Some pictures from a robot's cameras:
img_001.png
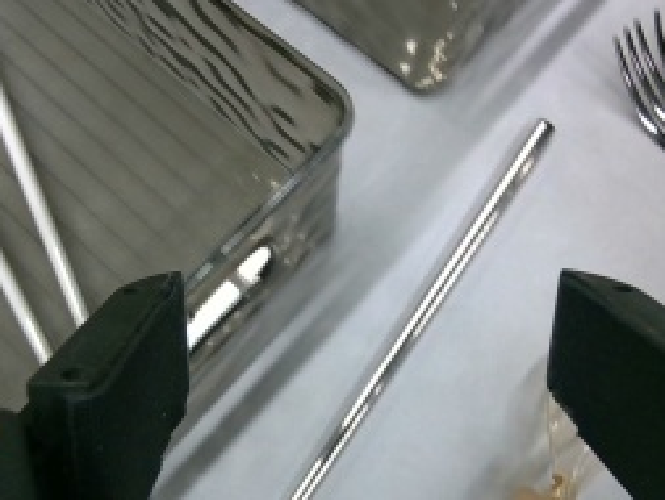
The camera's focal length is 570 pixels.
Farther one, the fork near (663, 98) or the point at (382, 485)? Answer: the fork near (663, 98)
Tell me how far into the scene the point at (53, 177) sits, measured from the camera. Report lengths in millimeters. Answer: 209 mm
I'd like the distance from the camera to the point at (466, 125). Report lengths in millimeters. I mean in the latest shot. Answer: 218 mm
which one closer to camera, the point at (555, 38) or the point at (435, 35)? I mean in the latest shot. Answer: the point at (435, 35)
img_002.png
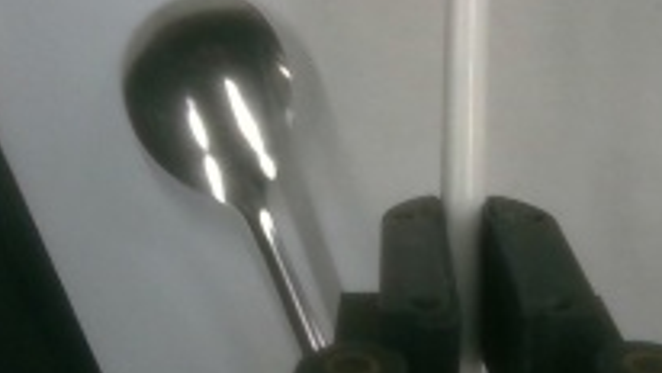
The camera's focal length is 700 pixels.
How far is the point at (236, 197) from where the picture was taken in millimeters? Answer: 160 mm
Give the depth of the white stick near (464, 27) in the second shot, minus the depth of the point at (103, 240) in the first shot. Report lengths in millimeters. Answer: -117 mm
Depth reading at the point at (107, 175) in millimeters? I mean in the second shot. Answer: 169 mm
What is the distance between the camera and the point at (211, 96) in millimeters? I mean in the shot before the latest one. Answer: 207 mm
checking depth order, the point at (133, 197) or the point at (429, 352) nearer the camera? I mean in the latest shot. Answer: the point at (429, 352)
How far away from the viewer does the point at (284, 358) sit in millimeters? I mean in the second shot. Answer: 166 mm
